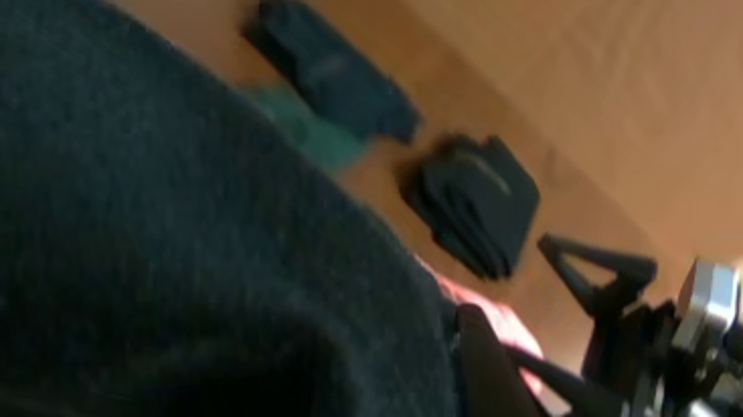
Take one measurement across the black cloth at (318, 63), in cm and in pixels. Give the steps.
True size ~ 22.6 cm
Edges: (257, 8), (405, 143)
Apparent size = sqrt((405 - 257)**2 + (143 - 8)**2) = 200 px
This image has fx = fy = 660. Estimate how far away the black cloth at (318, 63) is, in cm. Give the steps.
Distance = focal length * true size / apparent size = 660 * 22.6 / 200 = 74.6 cm
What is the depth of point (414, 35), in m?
0.989
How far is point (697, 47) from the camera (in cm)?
87.6
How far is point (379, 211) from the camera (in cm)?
67.6
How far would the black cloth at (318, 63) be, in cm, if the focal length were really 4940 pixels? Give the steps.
Distance = focal length * true size / apparent size = 4940 * 22.6 / 200 = 558.2 cm
